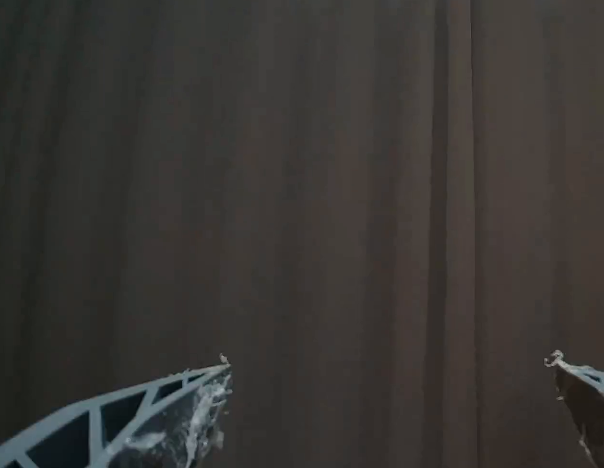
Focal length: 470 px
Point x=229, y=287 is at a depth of 1043mm.
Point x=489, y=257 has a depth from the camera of 952mm.
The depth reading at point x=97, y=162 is 1181mm.
